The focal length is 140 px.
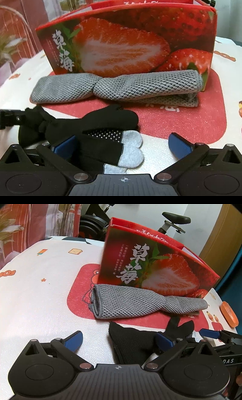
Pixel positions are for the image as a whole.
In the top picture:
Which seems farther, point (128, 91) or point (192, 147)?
point (128, 91)

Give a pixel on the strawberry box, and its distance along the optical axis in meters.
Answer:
(129, 40), 0.180 meters

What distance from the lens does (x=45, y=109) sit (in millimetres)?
232

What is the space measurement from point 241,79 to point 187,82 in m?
0.158

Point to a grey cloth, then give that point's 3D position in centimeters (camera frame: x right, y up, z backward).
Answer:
(118, 87), at (-0.4, 1.4, -19.4)

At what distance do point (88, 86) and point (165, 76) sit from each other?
0.115 metres

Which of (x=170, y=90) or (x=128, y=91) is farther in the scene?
(x=128, y=91)

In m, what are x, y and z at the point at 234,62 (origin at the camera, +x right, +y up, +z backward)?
(0.255, 0.084, -0.234)

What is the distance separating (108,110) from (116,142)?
42 millimetres

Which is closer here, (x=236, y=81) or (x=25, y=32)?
(x=236, y=81)

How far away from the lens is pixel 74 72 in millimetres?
266

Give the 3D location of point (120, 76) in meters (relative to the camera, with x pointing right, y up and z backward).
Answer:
(-0.001, 0.033, -0.215)

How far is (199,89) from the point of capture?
147mm

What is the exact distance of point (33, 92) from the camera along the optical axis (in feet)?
0.781

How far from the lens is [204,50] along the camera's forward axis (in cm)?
14.8

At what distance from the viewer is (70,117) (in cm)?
20.7

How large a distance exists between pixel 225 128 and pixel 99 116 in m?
0.161

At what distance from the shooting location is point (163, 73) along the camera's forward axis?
17.5 centimetres

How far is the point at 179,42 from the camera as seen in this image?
0.511ft

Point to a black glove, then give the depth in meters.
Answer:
[92, 130], 0.154 meters
